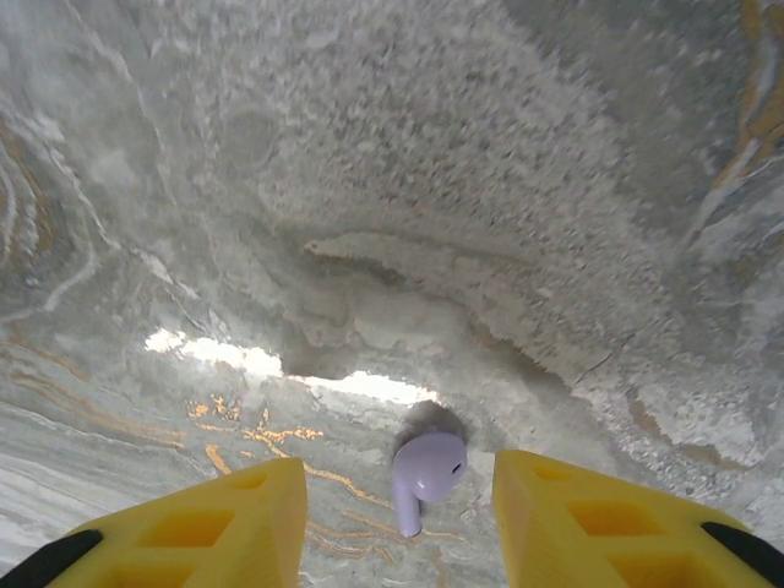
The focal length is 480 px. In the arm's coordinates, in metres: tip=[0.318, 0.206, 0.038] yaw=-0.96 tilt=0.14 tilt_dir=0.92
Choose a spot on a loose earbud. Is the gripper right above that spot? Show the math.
Loose earbud: at (426, 471)
Where the gripper would land: (403, 411)
Offset right in the image ≈ 0.006 m
Offset up in the image ≈ -0.010 m
Image right, in the arm's axes = (cos(yaw), sin(yaw)) = (cos(-0.96), sin(-0.96)) = (0.574, -0.819)
Image up, in the arm's axes = (-sin(yaw), cos(yaw)) = (0.819, 0.574)
Move = offset right × image right + offset up × image up = 0.006 × (0.574, -0.819) + (-0.010) × (0.819, 0.574) = (-0.005, -0.011) m
Goal = tip + move = (0.318, 0.206) + (-0.005, -0.011) = (0.313, 0.195) m
Distance to move = √((-0.005)² + (-0.011)²) = 0.012 m
Lined up (within 0.02 m)? 0.012 < 0.02, so yes
